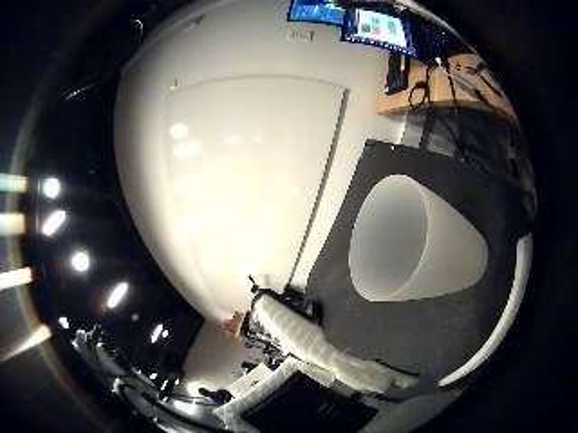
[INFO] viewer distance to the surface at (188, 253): 1.521 m
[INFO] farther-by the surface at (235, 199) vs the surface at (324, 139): 0.307 m
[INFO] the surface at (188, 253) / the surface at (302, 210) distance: 1.625 m
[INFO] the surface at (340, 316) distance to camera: 0.379 m
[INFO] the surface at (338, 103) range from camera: 0.524 m
